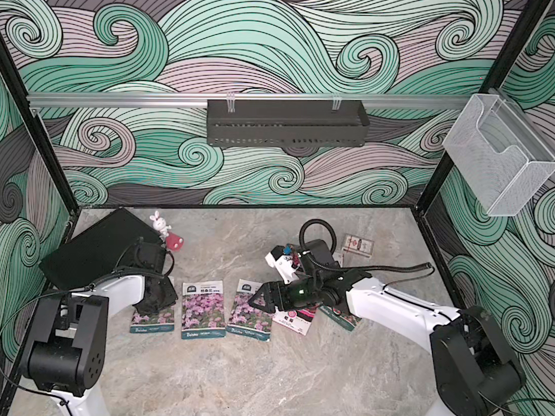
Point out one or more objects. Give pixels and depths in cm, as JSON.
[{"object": "mixed daisy flower seed packet", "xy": [346, 321], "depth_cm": 95.8}, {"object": "white rabbit figurine", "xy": [159, 224], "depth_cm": 108.8}, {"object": "pink mushroom toy", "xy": [175, 242], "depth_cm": 111.7}]
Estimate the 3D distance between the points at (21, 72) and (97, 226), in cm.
43.8
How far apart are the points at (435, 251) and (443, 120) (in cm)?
40.5
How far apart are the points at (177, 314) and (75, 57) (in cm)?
68.9
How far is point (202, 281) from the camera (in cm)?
104.8
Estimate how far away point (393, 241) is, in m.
1.152
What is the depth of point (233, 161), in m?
1.138
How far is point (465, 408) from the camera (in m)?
0.474
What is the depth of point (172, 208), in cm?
124.1
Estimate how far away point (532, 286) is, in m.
0.834
